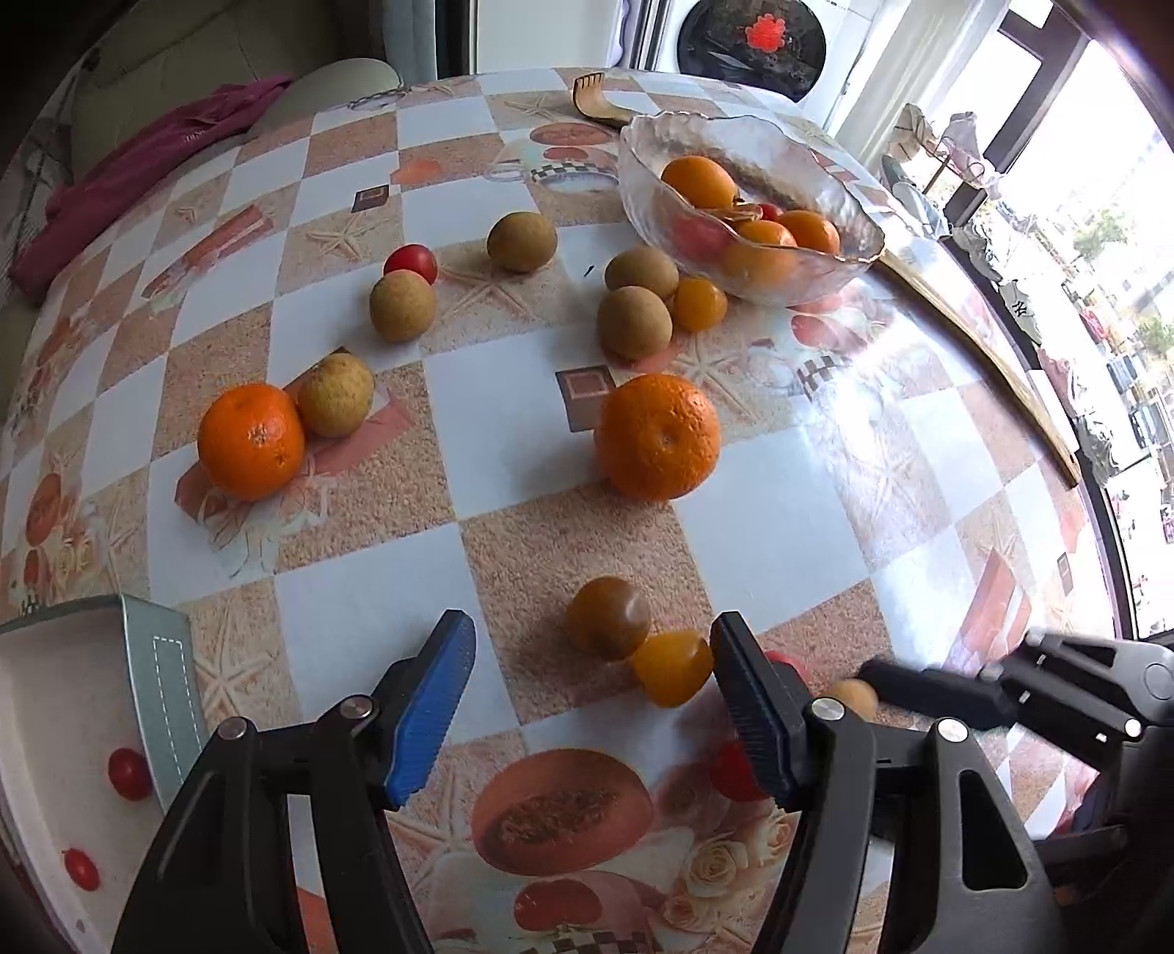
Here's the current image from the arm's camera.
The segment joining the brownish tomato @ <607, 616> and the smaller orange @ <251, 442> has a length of eleven centimetres.
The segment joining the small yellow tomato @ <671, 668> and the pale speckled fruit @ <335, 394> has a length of twelve centimetres.
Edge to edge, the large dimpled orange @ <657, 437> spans three centimetres.
